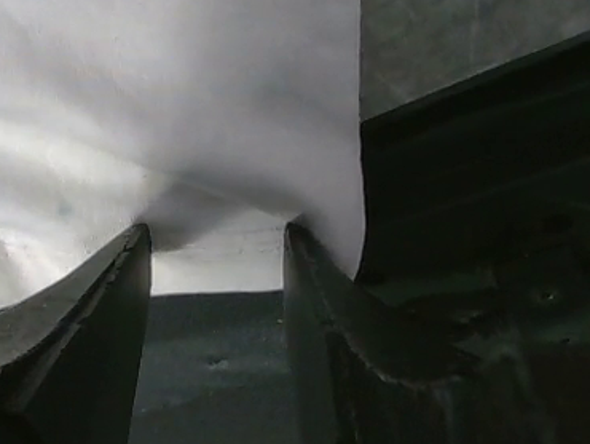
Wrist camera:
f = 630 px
| farther from lens, the spot at x=15, y=368 or the spot at x=483, y=283 | The spot at x=483, y=283. |
| farther from lens, the spot at x=61, y=350 or the spot at x=413, y=176 | The spot at x=413, y=176. |
| farther from lens, the spot at x=214, y=237 or the spot at x=413, y=334 | The spot at x=214, y=237. |
| the spot at x=402, y=211 camera distance | 138 mm. |
| the spot at x=402, y=211–the spot at x=413, y=334 distance | 53 mm. |
